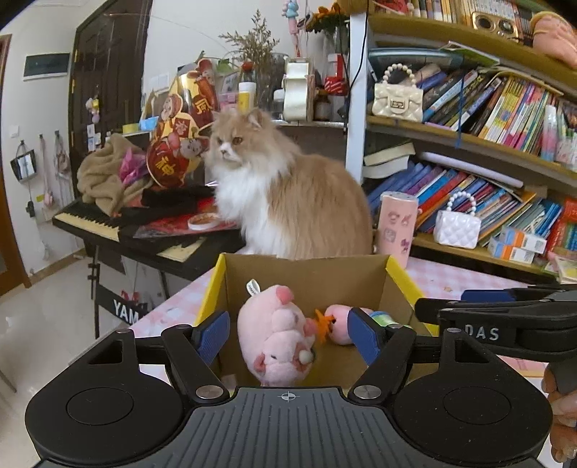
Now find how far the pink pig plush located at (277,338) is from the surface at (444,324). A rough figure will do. 0.15 m
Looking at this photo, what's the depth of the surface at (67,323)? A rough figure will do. 1.23 m
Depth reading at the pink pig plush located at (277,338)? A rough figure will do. 0.24 m
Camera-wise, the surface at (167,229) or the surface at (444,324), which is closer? The surface at (444,324)
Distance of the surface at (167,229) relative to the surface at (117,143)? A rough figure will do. 0.68 m
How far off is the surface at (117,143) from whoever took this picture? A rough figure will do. 0.92 m
